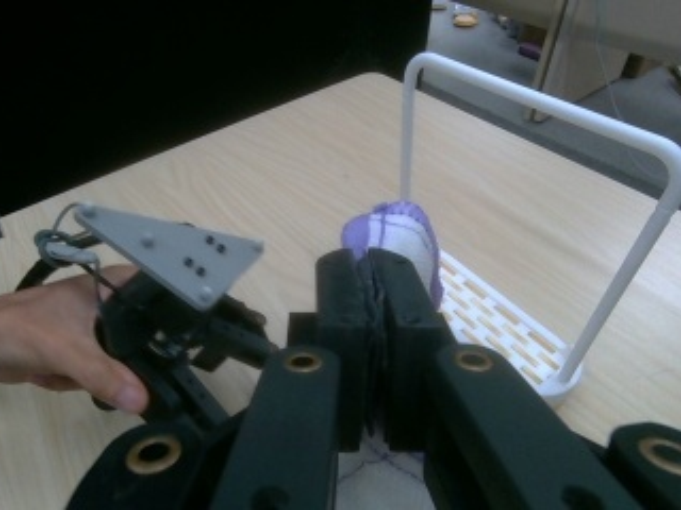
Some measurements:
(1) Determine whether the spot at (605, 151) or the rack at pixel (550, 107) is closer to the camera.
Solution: The nearer one is the rack at pixel (550, 107).
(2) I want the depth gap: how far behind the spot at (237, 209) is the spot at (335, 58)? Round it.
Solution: Around 1.0 m, I think.
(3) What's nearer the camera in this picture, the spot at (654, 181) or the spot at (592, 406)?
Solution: The closer one is the spot at (592, 406).
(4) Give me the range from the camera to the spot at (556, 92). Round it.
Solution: That's 1.7 m.
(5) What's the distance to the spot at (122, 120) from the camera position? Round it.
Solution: Looks like 1.1 m.
